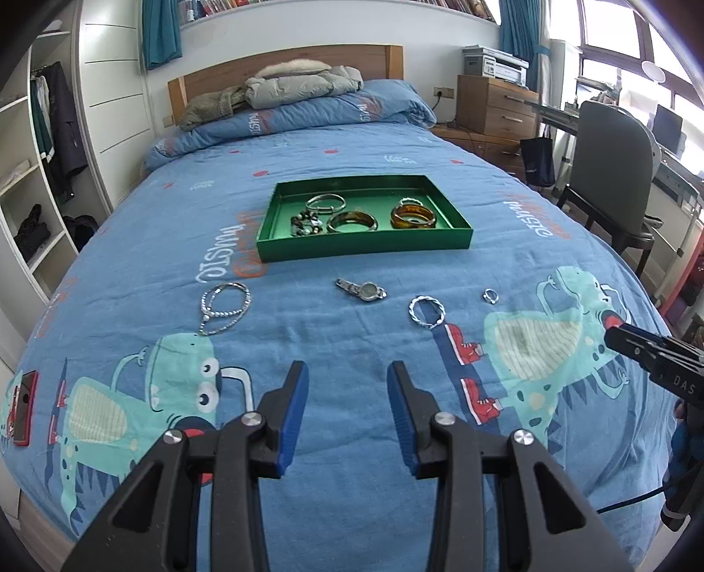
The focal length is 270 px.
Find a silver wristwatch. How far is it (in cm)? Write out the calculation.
Position in the image: (368, 291)
Edges: (342, 289), (386, 293)
Size in the image = sqrt((386 - 342)^2 + (293 - 289)^2) = 44 px
Physical size: about 5.0 cm
Distance = focal length * physical size / size in the image = 270 * 5.0 / 44 = 30.7 cm
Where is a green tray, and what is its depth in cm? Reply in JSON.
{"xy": [375, 195], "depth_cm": 49.2}
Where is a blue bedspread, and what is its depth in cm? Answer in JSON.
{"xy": [121, 360], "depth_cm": 25.0}
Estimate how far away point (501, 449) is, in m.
0.065
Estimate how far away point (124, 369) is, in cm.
24.0
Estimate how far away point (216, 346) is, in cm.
26.6
